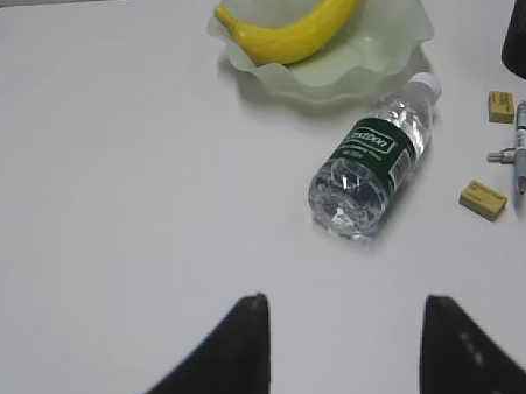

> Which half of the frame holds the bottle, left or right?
right
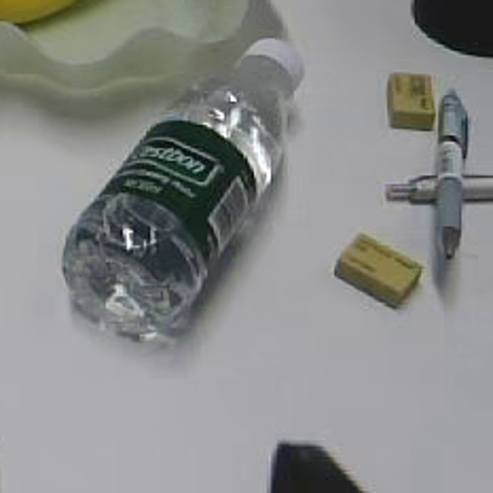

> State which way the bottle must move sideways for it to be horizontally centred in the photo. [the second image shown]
right
